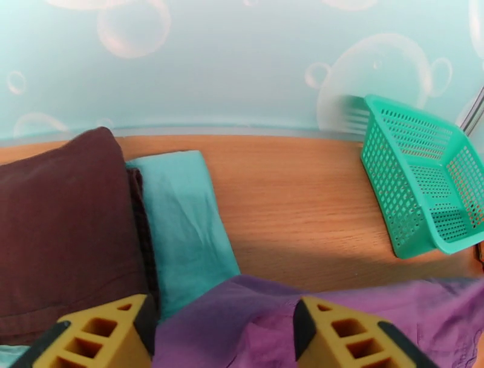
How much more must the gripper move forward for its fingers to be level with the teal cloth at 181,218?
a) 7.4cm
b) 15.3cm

b

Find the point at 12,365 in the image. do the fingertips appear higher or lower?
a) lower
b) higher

b

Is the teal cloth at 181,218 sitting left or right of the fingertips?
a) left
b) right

a

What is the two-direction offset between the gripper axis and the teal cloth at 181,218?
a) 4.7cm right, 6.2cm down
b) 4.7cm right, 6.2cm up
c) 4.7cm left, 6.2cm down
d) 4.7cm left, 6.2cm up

c

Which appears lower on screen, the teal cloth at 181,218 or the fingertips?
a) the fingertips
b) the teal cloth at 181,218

a

